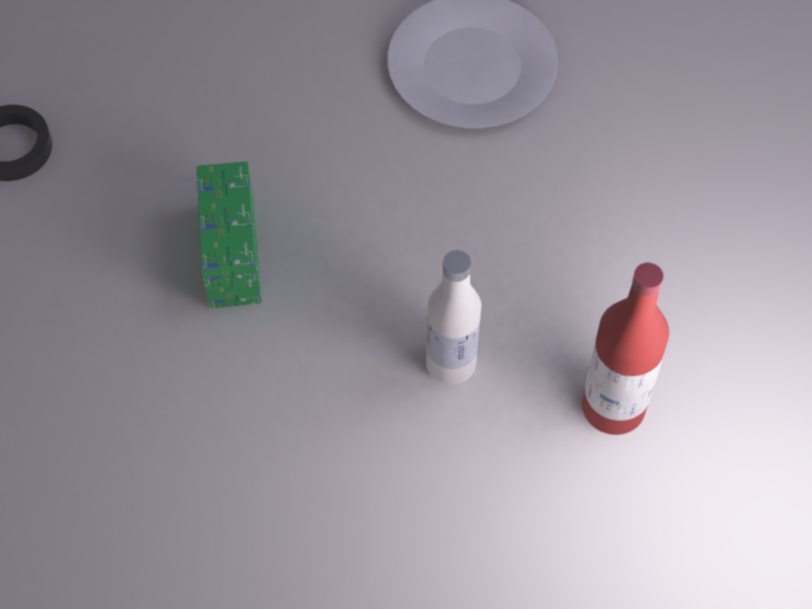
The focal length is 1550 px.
Ranking the surface at (611, 293) and the bottle located at (627, 356) by depth, the farther comes out as the surface at (611, 293).
In camera coordinates, the box located at (227, 234) has a depth of 6 ft.
The camera's distance to the plate located at (473, 62) comes out to 7 ft.
Looking through the camera, the surface at (210, 199) is about 6 ft away.
The bottle located at (627, 356) and the plate located at (473, 62) sit about 2 ft from each other.
The distance from the camera to the surface at (534, 62) is 7 ft.
Relative to the camera, the surface at (279, 467) sits at a depth of 6 ft.
